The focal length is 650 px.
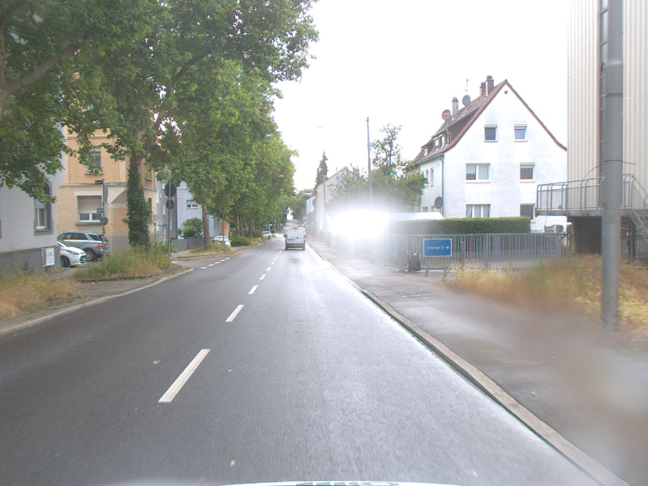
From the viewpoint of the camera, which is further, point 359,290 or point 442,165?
point 442,165

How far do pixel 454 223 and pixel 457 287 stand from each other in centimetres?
2504

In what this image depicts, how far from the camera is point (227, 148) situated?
46632 millimetres

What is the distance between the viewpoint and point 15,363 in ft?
26.5

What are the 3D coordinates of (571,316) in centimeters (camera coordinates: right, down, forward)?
(388, 110, 1034)

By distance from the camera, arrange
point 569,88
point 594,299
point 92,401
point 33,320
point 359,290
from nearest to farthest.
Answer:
point 92,401 < point 594,299 < point 33,320 < point 359,290 < point 569,88

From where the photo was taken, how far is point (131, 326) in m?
11.4

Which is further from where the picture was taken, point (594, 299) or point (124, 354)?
point (594, 299)

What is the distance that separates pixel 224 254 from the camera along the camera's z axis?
156ft

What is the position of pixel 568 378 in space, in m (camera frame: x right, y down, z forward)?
(2.57, 1.36, 6.93)

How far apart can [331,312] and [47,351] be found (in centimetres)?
639

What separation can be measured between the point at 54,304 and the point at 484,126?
131ft

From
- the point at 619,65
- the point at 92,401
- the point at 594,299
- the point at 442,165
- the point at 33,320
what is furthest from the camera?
the point at 442,165

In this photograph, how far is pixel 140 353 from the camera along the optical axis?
28.9ft

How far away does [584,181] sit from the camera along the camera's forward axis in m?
26.8

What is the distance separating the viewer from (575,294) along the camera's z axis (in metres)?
11.3

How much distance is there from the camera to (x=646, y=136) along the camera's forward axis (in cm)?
2194

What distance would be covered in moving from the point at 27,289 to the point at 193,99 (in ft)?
59.4

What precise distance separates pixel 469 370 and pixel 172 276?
17.8 meters

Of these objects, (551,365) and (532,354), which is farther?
(532,354)

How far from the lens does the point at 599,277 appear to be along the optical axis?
32.3ft

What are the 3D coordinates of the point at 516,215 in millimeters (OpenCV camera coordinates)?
(14171, -1953, 48393)

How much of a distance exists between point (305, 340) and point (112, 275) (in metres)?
15.1
